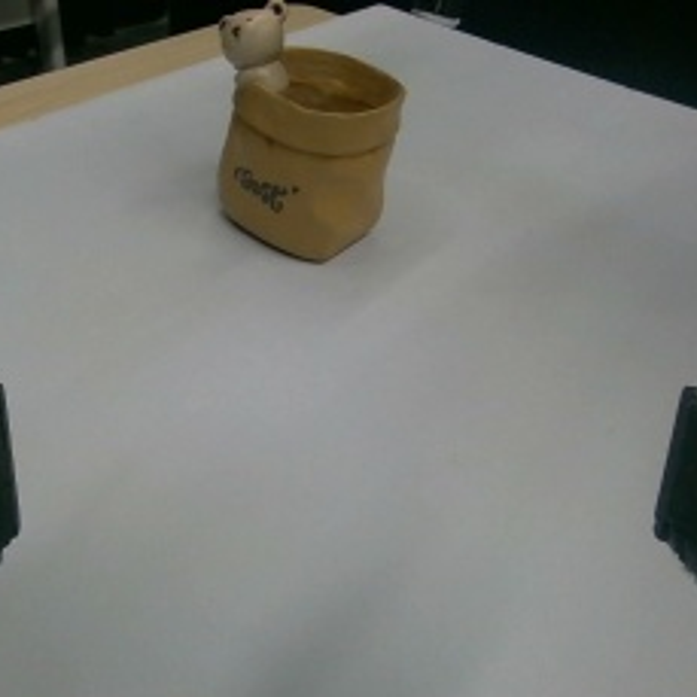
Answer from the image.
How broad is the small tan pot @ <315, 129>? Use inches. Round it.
3 inches
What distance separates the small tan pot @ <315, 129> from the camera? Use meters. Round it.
0.28 meters
